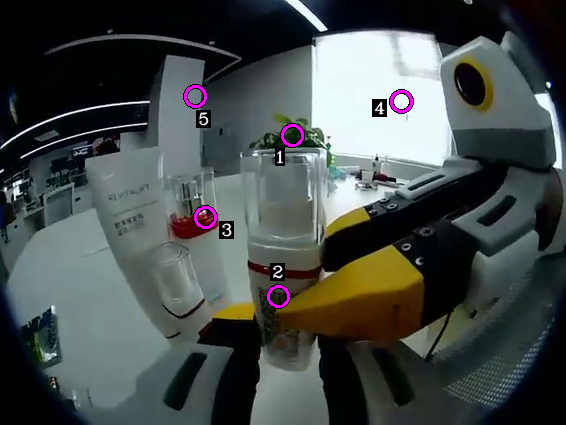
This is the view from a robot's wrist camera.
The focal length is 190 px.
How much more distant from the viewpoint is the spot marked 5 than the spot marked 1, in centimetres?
152.1
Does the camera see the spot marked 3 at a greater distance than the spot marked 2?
yes
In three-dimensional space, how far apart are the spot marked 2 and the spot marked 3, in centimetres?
9.7
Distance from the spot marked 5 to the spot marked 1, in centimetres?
259.8
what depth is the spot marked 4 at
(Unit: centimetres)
162.0
